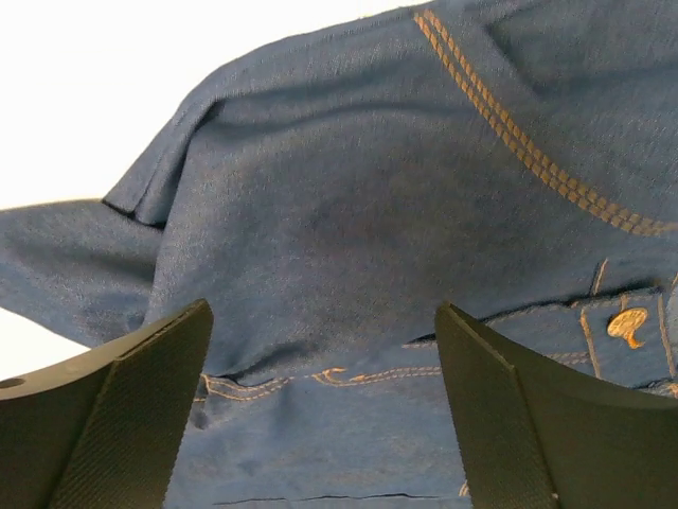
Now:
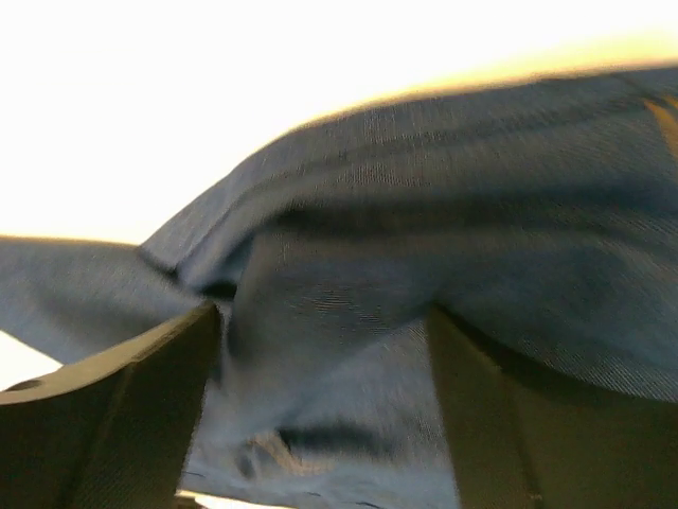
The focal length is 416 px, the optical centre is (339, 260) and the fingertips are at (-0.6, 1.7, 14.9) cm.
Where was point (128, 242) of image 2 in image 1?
[100, 195]
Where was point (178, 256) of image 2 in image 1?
[136, 198]
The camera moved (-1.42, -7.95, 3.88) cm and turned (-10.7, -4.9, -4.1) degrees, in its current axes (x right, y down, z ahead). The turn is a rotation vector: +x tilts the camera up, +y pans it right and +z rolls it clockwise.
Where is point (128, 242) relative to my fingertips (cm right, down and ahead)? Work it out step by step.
In image 1: (100, 195)
Lens distortion: small
With the camera's turn undone = (100, 195) rotated by (10.7, 4.9, 4.1) degrees = (143, 101)
Shift in y = 101 - 242 = -141 px
Pixels from centre = 101 - 260 = -159 px
Depth = (focal length * move down - pixels from centre * move ahead) / shift = (416 * (-7.95) - (-159) * 3.88) / (-141) = (-3307.2 - (-616.92)) / (-141) = -2690.28 / (-141) = 19.1 cm
Right of the camera = (x - centre x) * depth / focal length = (128 - 339) * 19.1 / 416 = -9.7 cm
Down from the camera = (y - centre y) * depth / focal length = (242 - 260) * 19.1 / 416 = -0.8 cm
Offset = (right, down, depth) - fingertips = (-9.7, -0.8, 19.1) - (-0.6, 1.7, 14.9) = (-9.1, -2.5, 4.2) cm
Between the fingers? no
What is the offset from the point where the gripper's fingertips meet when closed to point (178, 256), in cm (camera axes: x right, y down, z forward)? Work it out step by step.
In image 1: (136, 198)
Lens distortion: small
With the camera's turn undone = (136, 198) rotated by (10.7, 4.9, 4.1) degrees = (177, 106)
Shift in y = 106 - 256 = -150 px
Pixels from centre = 106 - 260 = -154 px
Depth = (focal length * move down - pixels from centre * move ahead) / shift = (416 * (-7.95) - (-154) * 3.88) / (-150) = (-3307.2 - (-597.52)) / (-150) = -2709.68 / (-150) = 18.1 cm
Right of the camera = (x - centre x) * depth / focal length = (178 - 339) * 18.1 / 416 = -7.0 cm
Down from the camera = (y - centre y) * depth / focal length = (256 - 260) * 18.1 / 416 = -0.2 cm
Offset = (right, down, depth) - fingertips = (-7.0, -0.2, 18.1) - (-0.6, 1.7, 14.9) = (-6.4, -1.9, 3.2) cm
Between the fingers? no
